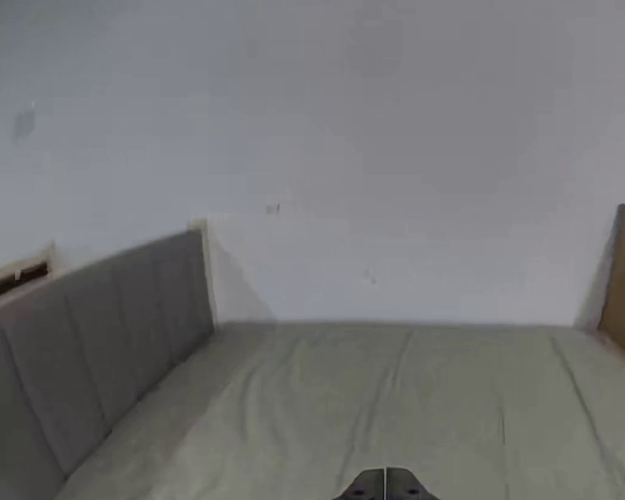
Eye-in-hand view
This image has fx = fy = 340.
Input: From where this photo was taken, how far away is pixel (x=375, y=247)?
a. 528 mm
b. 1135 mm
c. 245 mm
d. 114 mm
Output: b
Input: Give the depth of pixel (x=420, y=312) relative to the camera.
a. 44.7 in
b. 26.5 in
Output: a
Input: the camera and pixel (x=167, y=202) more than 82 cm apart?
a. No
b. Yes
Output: b
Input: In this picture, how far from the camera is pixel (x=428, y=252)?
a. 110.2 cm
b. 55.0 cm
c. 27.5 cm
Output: a
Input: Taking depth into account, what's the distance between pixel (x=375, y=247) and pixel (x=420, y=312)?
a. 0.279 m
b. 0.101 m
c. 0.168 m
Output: a
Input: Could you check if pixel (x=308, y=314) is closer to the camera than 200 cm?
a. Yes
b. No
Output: a
